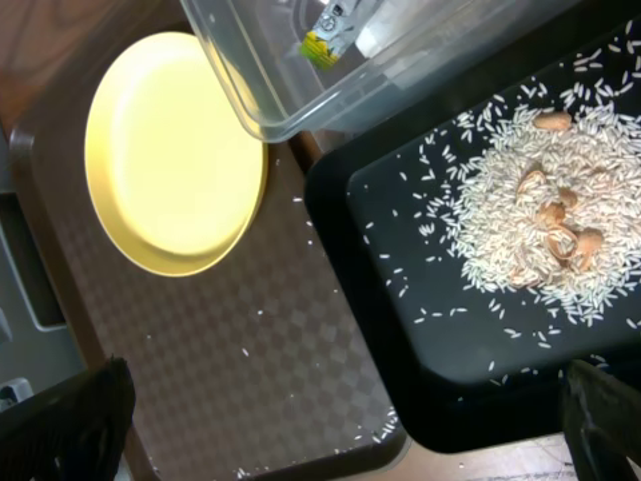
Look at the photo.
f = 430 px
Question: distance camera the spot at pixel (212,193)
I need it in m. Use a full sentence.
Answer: The z-distance from the camera to the spot at pixel (212,193) is 0.343 m.

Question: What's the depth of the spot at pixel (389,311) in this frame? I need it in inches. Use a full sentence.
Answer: The distance between the lens and the spot at pixel (389,311) is 11.2 in.

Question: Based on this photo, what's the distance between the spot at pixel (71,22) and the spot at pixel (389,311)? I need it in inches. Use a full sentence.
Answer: The direct distance between the spot at pixel (71,22) and the spot at pixel (389,311) works out to 15.2 in.

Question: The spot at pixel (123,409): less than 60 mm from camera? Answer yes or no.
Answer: no

